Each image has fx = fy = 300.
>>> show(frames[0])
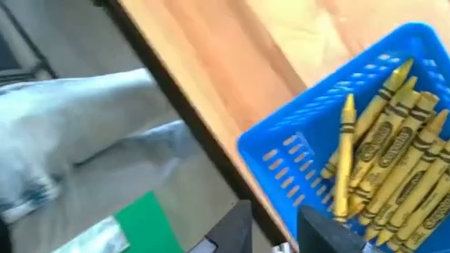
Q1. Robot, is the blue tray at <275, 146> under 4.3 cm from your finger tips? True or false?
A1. False

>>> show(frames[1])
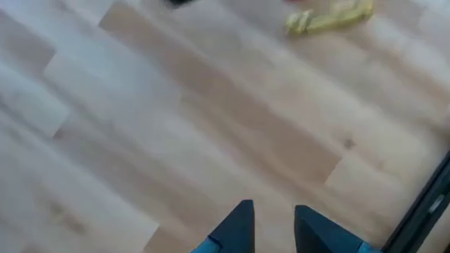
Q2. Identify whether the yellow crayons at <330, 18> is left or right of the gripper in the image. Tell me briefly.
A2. Pretty sure it's right.

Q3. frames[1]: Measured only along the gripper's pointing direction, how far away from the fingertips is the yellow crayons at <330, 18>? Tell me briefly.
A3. 25 cm from the fingertips.

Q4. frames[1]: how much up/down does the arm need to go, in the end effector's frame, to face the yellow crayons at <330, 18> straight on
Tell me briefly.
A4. Go 9 cm up.

